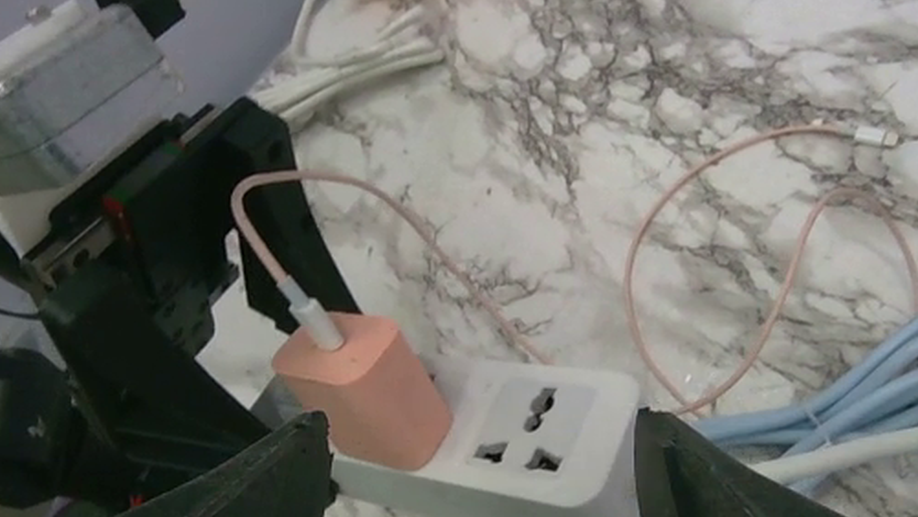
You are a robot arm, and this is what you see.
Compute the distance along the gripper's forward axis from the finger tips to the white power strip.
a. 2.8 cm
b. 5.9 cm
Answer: a
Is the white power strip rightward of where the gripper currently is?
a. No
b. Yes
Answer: b
